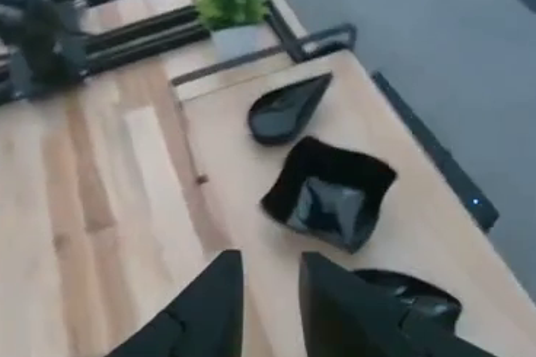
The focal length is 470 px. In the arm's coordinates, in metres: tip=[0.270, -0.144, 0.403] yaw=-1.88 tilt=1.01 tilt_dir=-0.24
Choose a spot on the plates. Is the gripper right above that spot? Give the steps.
Plates: pixel (332, 193)
Going straight down, the gripper lands: below the picture
Error right in the picture: about 0.055 m
Error up in the picture: about 0.190 m
Picture right, in the arm's axes = (cos(yaw), sin(yaw)) = (cos(-1.88), sin(-1.88)) = (-0.304, -0.953)
Picture up, in the arm's axes = (-sin(yaw), cos(yaw)) = (0.953, -0.304)
Move = error right * picture right + error up * picture up = 0.055 * (-0.304, -0.953) + 0.190 * (0.953, -0.304) = (0.164, -0.110) m
Target = tip + move = (0.270, -0.144) + (0.164, -0.110) = (0.434, -0.254) m
Length of the move = sqrt(0.164^2 + (-0.110)^2) = 0.197 m
Lined up (within 0.02 m)? 0.197 >= 0.02, so no
